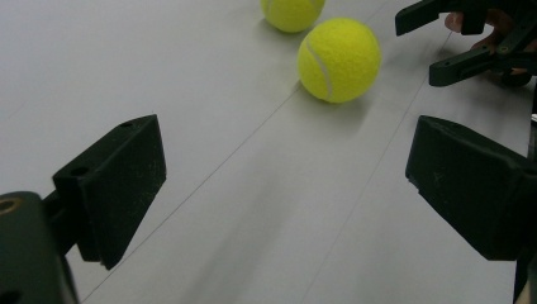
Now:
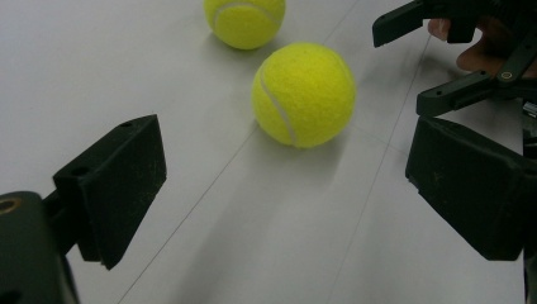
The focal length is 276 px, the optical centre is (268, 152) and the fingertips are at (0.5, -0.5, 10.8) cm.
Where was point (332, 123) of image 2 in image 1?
[361, 77]
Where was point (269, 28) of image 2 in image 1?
[311, 13]
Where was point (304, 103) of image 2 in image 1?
[340, 58]
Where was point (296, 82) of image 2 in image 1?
[335, 43]
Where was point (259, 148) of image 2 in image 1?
[298, 104]
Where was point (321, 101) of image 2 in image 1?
[353, 58]
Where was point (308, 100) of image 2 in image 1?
[343, 56]
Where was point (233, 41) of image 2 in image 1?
[282, 23]
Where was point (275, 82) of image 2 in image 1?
[319, 44]
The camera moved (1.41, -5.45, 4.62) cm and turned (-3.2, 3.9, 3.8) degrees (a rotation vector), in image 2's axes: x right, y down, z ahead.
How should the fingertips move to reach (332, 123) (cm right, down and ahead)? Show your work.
Same point in image 1: (361, 77)
Lens distortion: small
Corrected for the turn = (361, 77) rotated by (3.2, -3.9, -3.8) degrees = (336, 56)
Parallax in y = 56 - 123 = -67 px
Pixels from centre = 56 - 152 = -96 px
Depth = (focal length × move down - pixels from centre × move ahead) / parallax = (276 × (-5.45) - (-96) × 4.62) / (-67) = (-1504.2 - (-443.52)) / (-67) = -1060.68 / (-67) = 15.8 cm
Right of the camera = (x - centre x) × depth / focal length = (332 - 268) × 15.8 / 276 = 3.7 cm
Down from the camera = (y - centre y) × depth / focal length = (123 - 152) × 15.8 / 276 = -1.7 cm
Offset = (right, down, depth) - fingertips = (3.7, -1.7, 15.8) - (0.5, -0.5, 10.8) = (3.2, -1.2, 5.0) cm
Between the fingers? no
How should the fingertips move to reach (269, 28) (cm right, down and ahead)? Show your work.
Same point in image 1: (311, 13)
Lens distortion: small
Corrected for the turn = (311, 13) rotated by (3.2, -3.9, -3.8) degrees = (283, -8)
Parallax in y = -8 - 28 = -36 px
Pixels from centre = -8 - 152 = -160 px
Depth = (focal length × move down - pixels from centre × move ahead) / parallax = (276 × (-5.45) - (-160) × 4.62) / (-36) = (-1504.2 - (-739.2)) / (-36) = -765 / (-36) = 21.2 cm
Right of the camera = (x - centre x) × depth / focal length = (269 - 268) × 21.2 / 276 = 0.1 cm
Down from the camera = (y - centre y) × depth / focal length = (28 - 152) × 21.2 / 276 = -9.5 cm
Offset = (right, down, depth) - fingertips = (0.1, -9.5, 21.2) - (0.5, -0.5, 10.8) = (-0.4, -9.0, 10.4) cm
Between the fingers? no
